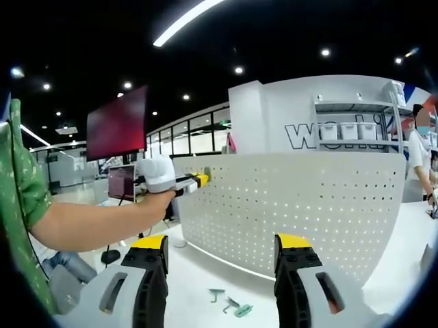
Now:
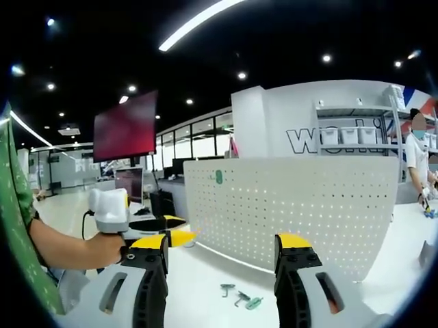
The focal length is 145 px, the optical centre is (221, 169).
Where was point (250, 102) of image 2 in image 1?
[248, 97]
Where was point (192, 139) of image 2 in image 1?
[190, 135]
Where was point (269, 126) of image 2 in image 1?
[267, 121]
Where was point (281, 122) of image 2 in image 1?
[279, 117]
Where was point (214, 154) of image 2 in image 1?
[212, 150]
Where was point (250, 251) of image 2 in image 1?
[241, 254]
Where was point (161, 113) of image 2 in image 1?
[157, 109]
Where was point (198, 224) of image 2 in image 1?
[190, 224]
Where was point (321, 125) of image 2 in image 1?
[320, 120]
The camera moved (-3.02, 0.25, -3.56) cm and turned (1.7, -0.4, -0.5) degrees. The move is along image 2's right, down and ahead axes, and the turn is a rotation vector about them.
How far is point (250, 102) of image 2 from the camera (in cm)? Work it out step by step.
Match in image 1: (248, 97)
Lens distortion: too large to triangulate
Depth ≈ 260.6 cm
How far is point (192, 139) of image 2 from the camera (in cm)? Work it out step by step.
Match in image 1: (190, 135)
Lens distortion: small
Without the rotation = (190, 135) rotated by (-1.7, 0.4, 0.5) degrees = (192, 139)
Parallax in x = 192 − 192 = 0 px, too small to triangulate
Depth ≈ 484.2 cm
